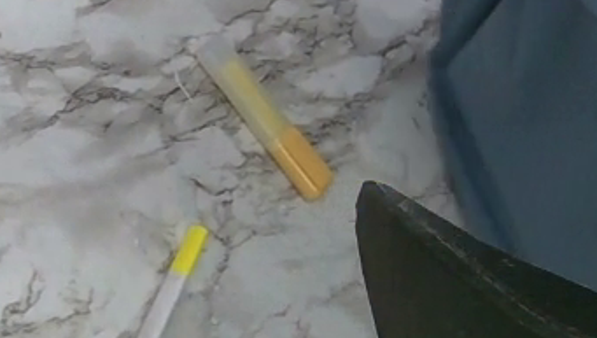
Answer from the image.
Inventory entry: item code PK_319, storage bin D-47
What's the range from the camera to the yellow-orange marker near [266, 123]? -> 46.8 cm
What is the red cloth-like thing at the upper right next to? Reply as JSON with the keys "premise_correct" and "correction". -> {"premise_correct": false, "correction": "The cloth-like thing at the upper right is blue, not red."}
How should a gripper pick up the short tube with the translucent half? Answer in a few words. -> Gently across its middle
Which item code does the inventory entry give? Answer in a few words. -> PK_319
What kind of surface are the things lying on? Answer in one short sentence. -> They are lying on a pale surface with a grey and brown marble pattern.
